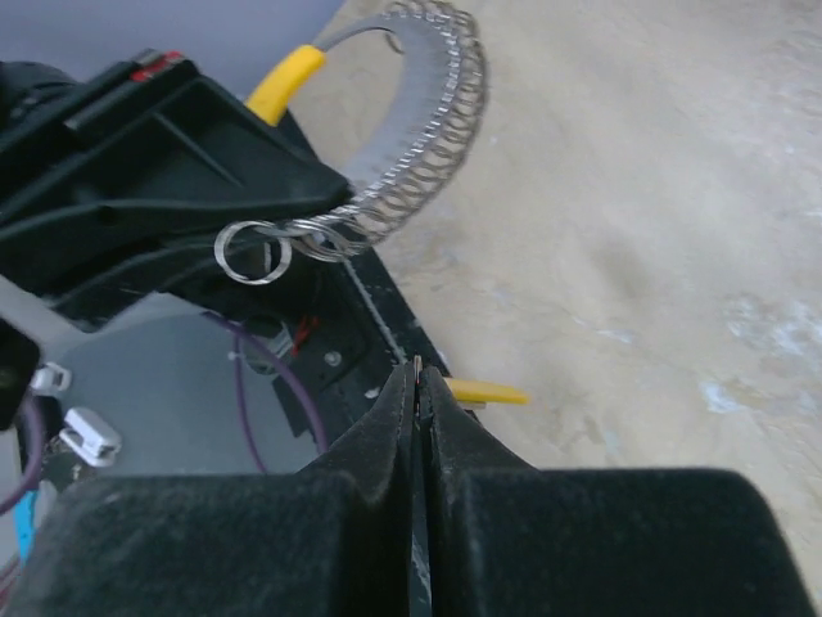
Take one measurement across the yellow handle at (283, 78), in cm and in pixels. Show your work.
Real size: about 1.4 cm
Opposite edges: (272, 69), (297, 89)
Size in the image = sqrt((297 - 272)^2 + (89 - 69)^2) = 32 px
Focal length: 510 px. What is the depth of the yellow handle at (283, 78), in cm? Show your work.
Depth = focal length * real size / size in the image = 510 * 1.4 / 32 = 22.3 cm
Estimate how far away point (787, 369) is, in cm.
28.8
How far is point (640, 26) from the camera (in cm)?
37.2
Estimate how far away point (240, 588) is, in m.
0.030
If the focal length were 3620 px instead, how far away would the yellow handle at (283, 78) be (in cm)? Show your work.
Depth = focal length * real size / size in the image = 3620 * 1.4 / 32 = 158.4 cm
